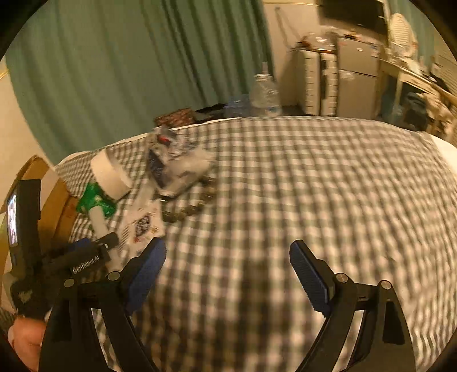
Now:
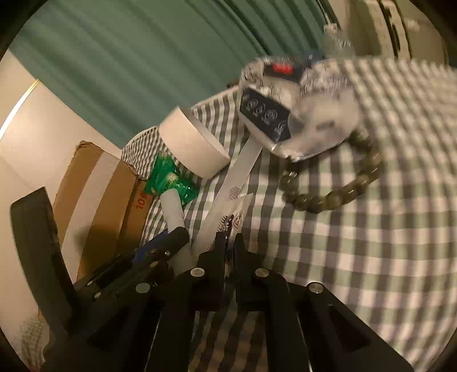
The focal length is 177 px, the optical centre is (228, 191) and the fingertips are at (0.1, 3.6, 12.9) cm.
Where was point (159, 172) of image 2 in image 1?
[88, 194]
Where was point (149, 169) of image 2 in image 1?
[78, 189]
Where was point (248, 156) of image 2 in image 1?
[149, 188]
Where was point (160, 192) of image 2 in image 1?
[89, 208]
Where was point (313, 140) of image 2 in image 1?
[176, 183]
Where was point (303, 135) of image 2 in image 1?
[171, 181]
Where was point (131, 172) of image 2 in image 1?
[65, 189]
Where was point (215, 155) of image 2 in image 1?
[123, 185]
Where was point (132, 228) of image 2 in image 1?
[63, 231]
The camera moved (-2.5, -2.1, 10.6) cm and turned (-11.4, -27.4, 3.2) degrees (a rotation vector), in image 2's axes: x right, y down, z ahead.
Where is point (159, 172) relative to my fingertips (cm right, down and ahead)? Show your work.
Match in image 1: (88, 194)
Lens distortion: too large to triangulate
Depth by eye ≈ 22.3 cm
Right of the camera ≈ -9.3 cm
Down from the camera ≈ -2.6 cm
Offset = (right, down, depth) - fingertips = (-9.3, -2.6, 22.3) - (0.1, 3.6, 12.9) = (-9.4, -6.2, 9.4) cm
Between the fingers? no
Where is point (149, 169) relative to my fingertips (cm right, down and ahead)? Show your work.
Match in image 1: (78, 189)
Lens distortion: too large to triangulate
Depth by eye ≈ 31.9 cm
Right of the camera ≈ -15.4 cm
Down from the camera ≈ -4.2 cm
Offset = (right, down, depth) - fingertips = (-15.4, -4.2, 31.9) - (0.1, 3.6, 12.9) = (-15.5, -7.8, 19.0) cm
Between the fingers? no
